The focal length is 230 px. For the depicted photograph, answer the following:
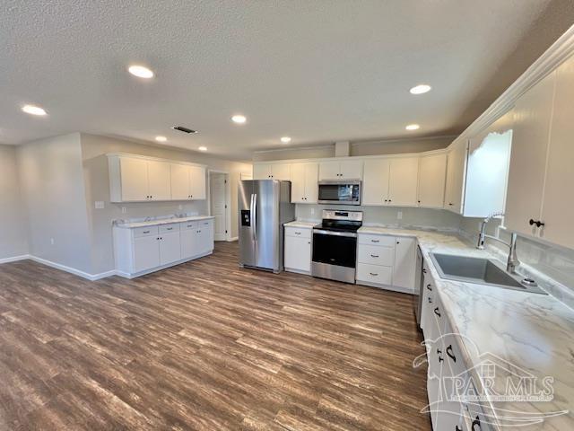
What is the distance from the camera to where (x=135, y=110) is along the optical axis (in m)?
2.77

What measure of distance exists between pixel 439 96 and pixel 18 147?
780 cm

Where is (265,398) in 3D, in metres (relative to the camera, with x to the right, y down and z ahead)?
(-0.17, 1.41, 1.79)

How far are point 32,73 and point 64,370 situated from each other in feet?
8.24

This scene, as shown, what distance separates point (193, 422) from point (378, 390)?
4.63 ft

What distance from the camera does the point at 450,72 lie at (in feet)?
5.95

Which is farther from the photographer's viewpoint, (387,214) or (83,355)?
(387,214)

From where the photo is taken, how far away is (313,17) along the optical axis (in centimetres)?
126

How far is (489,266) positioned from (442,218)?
1.96 metres

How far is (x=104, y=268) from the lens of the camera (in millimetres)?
4254

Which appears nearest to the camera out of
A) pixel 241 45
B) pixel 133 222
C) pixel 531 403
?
pixel 531 403

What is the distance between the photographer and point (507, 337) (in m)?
1.04

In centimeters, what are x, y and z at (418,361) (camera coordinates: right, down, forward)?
(124, 137, 219)

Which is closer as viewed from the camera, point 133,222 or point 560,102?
point 560,102

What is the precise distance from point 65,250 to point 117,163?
81.4 inches

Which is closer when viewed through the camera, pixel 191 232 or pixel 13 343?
pixel 13 343

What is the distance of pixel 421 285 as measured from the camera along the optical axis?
2.62 metres

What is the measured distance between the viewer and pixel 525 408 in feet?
2.25

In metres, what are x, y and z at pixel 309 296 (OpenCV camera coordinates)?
(0.35, 1.23, 3.54)

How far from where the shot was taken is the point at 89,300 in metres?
3.34

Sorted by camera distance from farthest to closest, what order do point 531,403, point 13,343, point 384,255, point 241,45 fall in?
point 384,255 → point 13,343 → point 241,45 → point 531,403

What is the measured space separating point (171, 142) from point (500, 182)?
5018mm

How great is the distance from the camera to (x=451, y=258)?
238cm
